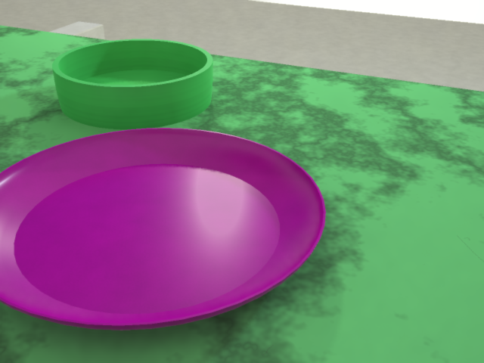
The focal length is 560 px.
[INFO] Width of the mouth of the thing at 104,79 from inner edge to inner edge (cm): 12.9
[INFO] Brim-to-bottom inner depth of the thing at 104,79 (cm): 3.0
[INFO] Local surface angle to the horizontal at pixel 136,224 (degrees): 0
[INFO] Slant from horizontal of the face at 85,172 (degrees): 21
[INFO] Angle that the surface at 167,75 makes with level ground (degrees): 1
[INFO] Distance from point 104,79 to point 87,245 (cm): 27.1
